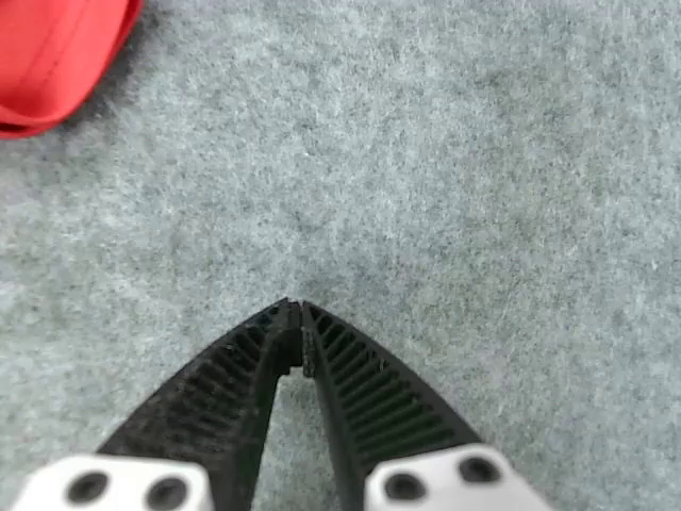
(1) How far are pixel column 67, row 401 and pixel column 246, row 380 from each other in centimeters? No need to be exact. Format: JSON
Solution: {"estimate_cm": 6}
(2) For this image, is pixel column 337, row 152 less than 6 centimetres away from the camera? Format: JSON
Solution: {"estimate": false}
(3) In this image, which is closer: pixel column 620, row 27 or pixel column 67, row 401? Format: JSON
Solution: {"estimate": "pixel column 67, row 401"}
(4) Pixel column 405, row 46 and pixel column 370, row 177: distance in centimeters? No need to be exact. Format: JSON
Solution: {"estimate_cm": 4}
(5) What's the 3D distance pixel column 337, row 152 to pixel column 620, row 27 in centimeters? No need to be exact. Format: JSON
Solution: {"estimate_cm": 10}
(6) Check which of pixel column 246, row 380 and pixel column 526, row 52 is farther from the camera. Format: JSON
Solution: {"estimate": "pixel column 526, row 52"}
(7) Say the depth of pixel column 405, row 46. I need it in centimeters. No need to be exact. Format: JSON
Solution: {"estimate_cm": 14}
